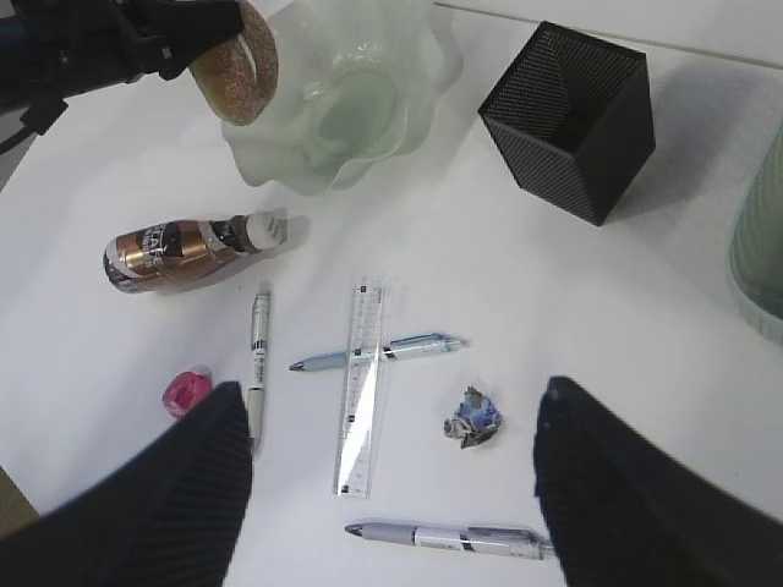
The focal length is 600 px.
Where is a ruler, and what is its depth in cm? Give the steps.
Pixel: (357, 415)
Endpoints: (350, 495), (370, 282)
Apparent size = √((370 - 350)² + (495 - 282)²) = 214 px
Physical size ≈ 16.4 cm
Distance from the camera = focal length × physical size / apparent size = 600 × 16.4 / 214 = 46.0 cm
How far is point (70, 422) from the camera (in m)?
0.608
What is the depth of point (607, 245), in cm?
42.4
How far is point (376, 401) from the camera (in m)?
0.460
